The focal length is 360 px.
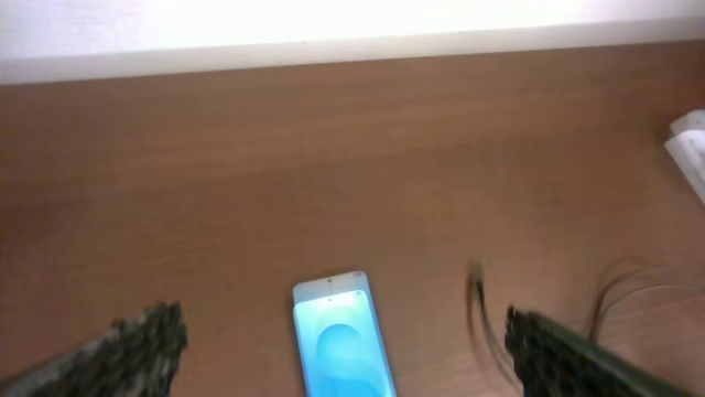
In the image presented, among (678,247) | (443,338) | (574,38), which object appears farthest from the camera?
(574,38)

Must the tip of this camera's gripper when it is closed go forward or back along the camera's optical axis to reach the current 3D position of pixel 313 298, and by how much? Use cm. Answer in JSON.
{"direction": "forward", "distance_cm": 24.1}

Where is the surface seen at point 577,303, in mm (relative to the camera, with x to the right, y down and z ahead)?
(242, 113, 383)

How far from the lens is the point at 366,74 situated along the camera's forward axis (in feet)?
1.502

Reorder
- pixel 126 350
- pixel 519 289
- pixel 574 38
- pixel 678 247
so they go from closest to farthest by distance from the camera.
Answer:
pixel 126 350, pixel 519 289, pixel 678 247, pixel 574 38

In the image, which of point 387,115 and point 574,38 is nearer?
point 387,115

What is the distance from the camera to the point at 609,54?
1.828ft

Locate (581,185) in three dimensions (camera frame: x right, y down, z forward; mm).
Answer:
(286, -17, 446)

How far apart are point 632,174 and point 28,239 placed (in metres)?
0.682

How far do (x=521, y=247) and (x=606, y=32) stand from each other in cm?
43.5

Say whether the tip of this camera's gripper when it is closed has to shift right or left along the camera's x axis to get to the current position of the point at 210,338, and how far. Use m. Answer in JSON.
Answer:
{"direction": "left", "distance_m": 0.124}

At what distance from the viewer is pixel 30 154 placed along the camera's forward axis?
0.348 metres

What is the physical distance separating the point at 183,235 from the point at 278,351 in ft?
0.464

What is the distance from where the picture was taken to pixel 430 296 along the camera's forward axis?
14.17 inches

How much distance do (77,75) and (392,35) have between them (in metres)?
0.377

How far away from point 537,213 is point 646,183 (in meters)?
0.180

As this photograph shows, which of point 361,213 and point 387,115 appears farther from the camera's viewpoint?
point 387,115

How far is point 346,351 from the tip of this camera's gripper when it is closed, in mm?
249

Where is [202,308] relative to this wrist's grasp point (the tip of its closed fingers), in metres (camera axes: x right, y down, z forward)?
(-0.135, 0.064, 0.225)

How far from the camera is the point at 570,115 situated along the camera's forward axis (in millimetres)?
491

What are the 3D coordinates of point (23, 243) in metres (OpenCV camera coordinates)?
(-0.295, 0.039, 0.317)

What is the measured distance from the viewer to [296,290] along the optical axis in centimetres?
33.7

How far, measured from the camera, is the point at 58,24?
1.157 feet

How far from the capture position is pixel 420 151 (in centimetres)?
42.6

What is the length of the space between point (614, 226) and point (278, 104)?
1.411 ft

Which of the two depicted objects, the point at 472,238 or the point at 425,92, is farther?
the point at 425,92

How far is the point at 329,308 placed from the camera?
1.097 ft
